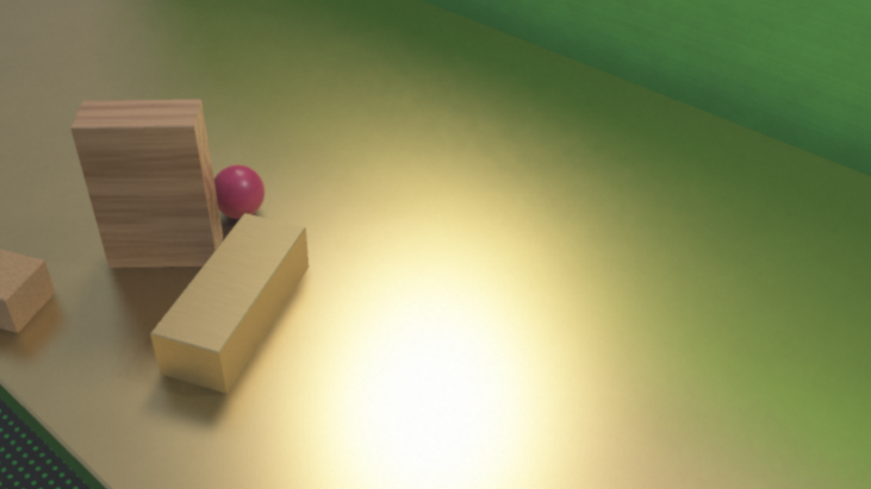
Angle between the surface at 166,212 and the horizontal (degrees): 90°
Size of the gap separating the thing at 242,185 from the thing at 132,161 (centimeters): 1.2 cm
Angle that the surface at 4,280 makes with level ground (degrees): 0°
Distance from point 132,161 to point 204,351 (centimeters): 14.9 cm
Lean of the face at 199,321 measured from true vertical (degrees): 90°
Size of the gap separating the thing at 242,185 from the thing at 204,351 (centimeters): 3.1 cm
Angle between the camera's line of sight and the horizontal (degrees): 40°
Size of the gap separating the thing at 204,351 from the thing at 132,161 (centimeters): 1.6 cm
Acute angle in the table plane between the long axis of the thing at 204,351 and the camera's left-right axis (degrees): 72°
